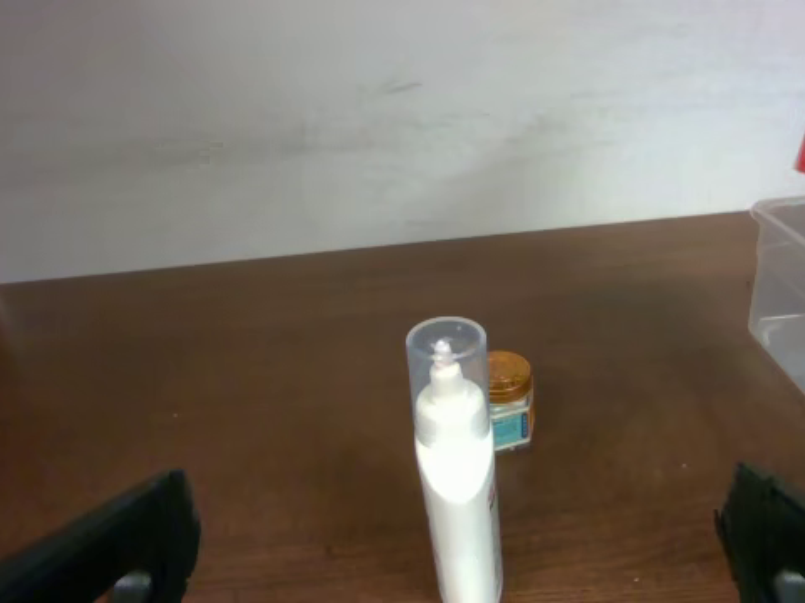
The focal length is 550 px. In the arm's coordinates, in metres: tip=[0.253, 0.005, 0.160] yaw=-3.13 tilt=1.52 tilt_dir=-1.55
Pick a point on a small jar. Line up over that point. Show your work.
Small jar: at (508, 367)
Spot straight below the gripper: below the picture
Gap right in the picture ≈ 0.016 m
Gap up in the picture ≈ 0.192 m
Picture right, in the arm's axes = (cos(yaw), sin(yaw)) = (cos(-3.13), sin(-3.13)) = (-1.000, -0.012)
Picture up, in the arm's axes = (-sin(yaw), cos(yaw)) = (0.012, -1.000)
Move = gap right * picture right + gap up * picture up = 0.016 * (-1.000, -0.012) + 0.192 * (0.012, -1.000) = (-0.014, -0.192) m
Target = tip + move = (0.253, 0.005) + (-0.014, -0.192) = (0.239, -0.187) m
Length of the move = sqrt((-0.014)^2 + (-0.192)^2) = 0.193 m
Lined up to begin with (within 0.02 m)? 0.193 >= 0.02, so no
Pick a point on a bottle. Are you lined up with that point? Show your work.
Bottle: at (446, 340)
Spot straight below the gripper: below the picture
Gap right in the picture ≈ -0.009 m
Gap up in the picture ≈ 0.094 m
Picture right, in the arm's axes = (cos(yaw), sin(yaw)) = (cos(-3.13), sin(-3.13)) = (-1.000, -0.012)
Picture up, in the arm's axes = (-sin(yaw), cos(yaw)) = (0.012, -1.000)
Move = gap right * picture right + gap up * picture up = -0.009 * (-1.000, -0.012) + 0.094 * (0.012, -1.000) = (0.010, -0.094) m
Target = tip + move = (0.253, 0.005) + (0.010, -0.094) = (0.263, -0.089) m
Length of the move = sqrt(0.010^2 + (-0.094)^2) = 0.095 m
Lined up (within 0.02 m)? 0.095 >= 0.02, so no
